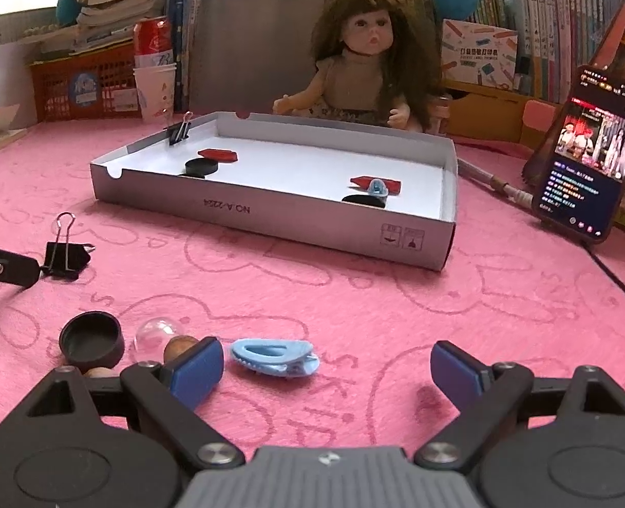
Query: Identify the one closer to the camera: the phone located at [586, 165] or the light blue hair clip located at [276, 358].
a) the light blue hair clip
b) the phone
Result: a
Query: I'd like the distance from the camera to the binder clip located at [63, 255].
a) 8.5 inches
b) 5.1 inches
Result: a
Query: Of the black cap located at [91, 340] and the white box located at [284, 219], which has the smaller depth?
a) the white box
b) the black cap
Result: b
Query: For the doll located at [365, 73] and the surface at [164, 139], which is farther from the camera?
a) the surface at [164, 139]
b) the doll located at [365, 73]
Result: b
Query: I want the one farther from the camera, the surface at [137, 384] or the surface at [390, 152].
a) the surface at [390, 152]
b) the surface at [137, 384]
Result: a
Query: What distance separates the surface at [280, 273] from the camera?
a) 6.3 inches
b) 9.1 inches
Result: b
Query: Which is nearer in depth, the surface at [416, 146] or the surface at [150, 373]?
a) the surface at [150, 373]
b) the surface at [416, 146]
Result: a
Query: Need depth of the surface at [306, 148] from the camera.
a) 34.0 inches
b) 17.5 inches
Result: b
